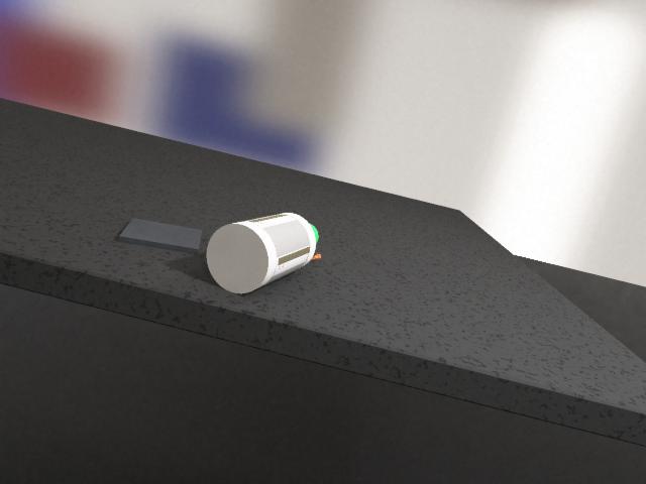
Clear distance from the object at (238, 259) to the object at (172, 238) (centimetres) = 4.9
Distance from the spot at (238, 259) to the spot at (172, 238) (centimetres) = 13.2
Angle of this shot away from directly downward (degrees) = 77
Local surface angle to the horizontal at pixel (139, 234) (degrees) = 1
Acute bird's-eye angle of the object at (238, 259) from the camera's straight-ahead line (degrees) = 18
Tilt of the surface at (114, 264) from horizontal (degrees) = 0
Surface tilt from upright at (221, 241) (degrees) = 0
